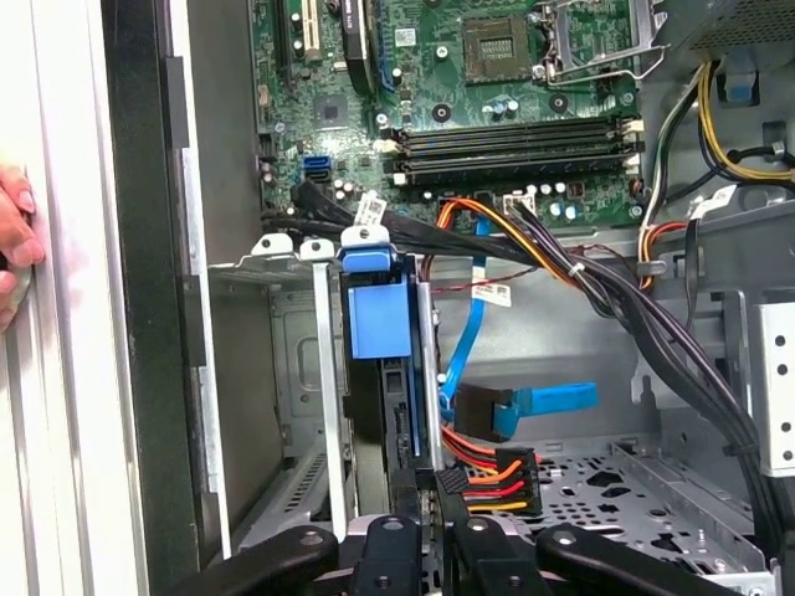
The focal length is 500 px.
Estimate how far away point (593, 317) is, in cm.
33.3
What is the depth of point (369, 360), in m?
0.184
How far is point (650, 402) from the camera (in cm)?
27.6
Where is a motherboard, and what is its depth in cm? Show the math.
Pixel: (420, 102)
Opposite edges: (258, 114), (636, 114)
Apparent size = 636 - 258 = 378 px
Actual size: about 24.3 cm
Distance = focal length * actual size / apparent size = 500 * 24.3 / 378 = 32.1 cm
